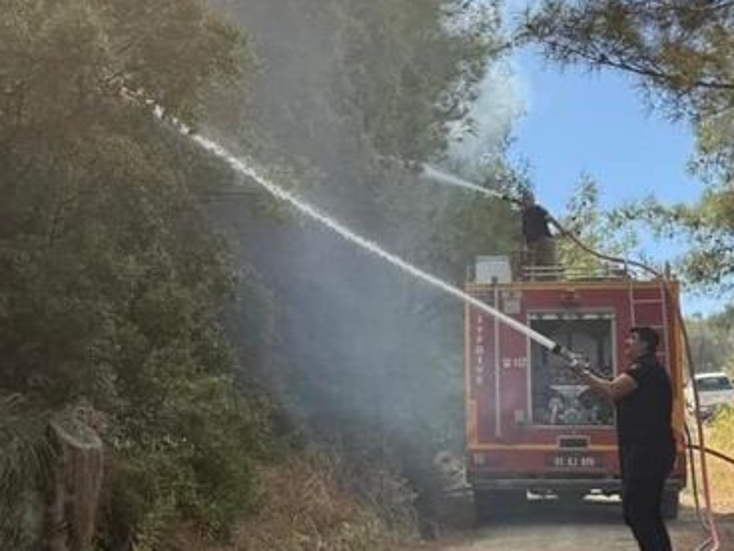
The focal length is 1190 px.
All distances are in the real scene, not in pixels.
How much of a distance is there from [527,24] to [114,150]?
3678 mm

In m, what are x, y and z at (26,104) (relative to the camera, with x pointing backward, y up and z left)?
(-6.55, 0.94, 1.88)

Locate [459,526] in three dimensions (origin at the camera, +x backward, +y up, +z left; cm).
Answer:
(-1512, -316, -117)

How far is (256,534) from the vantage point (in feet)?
28.1

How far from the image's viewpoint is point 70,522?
19.4 ft

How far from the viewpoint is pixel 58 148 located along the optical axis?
670 cm

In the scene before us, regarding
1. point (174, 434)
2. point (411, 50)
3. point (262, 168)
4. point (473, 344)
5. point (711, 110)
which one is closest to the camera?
point (174, 434)

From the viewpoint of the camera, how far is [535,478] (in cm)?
1385

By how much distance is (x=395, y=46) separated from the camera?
16336mm

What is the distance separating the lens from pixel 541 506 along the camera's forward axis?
1692 centimetres

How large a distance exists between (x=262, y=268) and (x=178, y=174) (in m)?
3.98

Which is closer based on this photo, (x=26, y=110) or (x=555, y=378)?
(x=26, y=110)

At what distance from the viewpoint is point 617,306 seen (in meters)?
13.7

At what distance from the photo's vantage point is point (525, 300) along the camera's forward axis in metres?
13.8

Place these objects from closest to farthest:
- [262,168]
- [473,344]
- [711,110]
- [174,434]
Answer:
[174,434]
[711,110]
[262,168]
[473,344]

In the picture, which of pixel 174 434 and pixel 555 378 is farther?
pixel 555 378

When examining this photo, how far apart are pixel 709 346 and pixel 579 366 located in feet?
167

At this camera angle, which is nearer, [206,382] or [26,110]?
[26,110]

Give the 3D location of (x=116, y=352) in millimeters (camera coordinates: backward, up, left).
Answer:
(-7134, -458, 1497)

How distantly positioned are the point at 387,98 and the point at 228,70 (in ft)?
25.9

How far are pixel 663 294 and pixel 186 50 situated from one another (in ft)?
24.1

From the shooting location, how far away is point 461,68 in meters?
18.1

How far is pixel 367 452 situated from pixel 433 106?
5974mm
